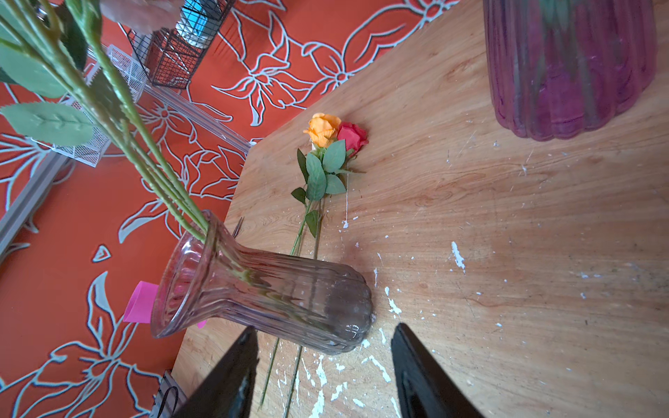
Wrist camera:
Suppose the gripper grabbed at its current spot and missed the small red rose @ (351, 132); from the camera's view, was the small red rose @ (351, 132) to the left or right of the miss?
A) right B) left
A)
With one ping from a sonar on the camera, would it pick up the echo off the small red rose @ (351, 132) before the one off the vase @ (305, 299)?
A) yes B) no
B)
If the photo is rotated 90 degrees clockwise, which ends up farther left: the vase @ (305, 299) or the small red rose @ (351, 132)?
A) the small red rose B) the vase
B)
